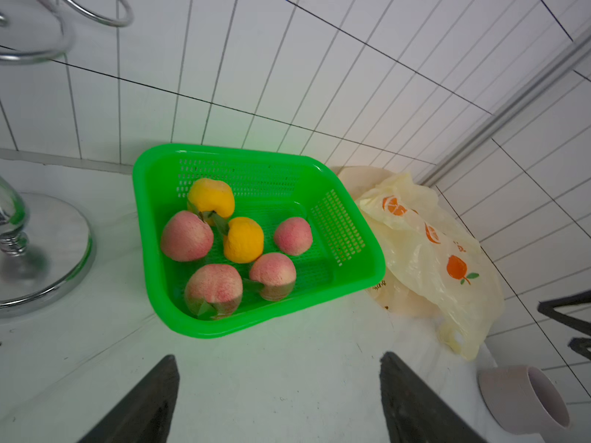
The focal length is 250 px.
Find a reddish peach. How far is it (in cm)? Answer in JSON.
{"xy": [187, 234], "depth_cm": 32.8}
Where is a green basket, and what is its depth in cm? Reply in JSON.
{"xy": [283, 186], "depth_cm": 52.2}
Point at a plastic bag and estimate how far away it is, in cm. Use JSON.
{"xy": [438, 262], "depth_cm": 45.2}
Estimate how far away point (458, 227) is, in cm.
60.9
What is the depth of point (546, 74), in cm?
54.4
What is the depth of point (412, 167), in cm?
70.5
